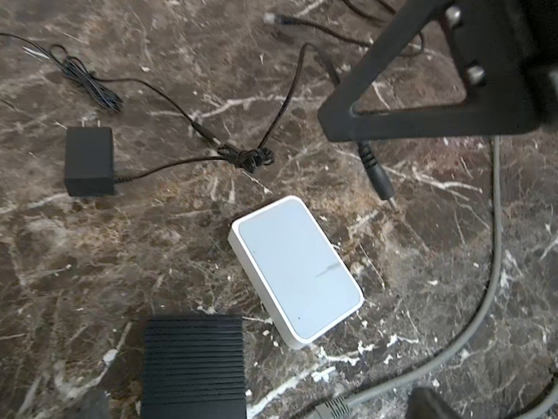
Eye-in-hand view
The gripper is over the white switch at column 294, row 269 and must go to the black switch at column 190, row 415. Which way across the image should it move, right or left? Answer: left
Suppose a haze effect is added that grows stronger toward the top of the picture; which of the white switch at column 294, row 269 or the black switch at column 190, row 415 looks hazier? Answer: the white switch
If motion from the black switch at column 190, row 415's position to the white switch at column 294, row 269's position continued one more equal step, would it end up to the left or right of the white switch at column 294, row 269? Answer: right
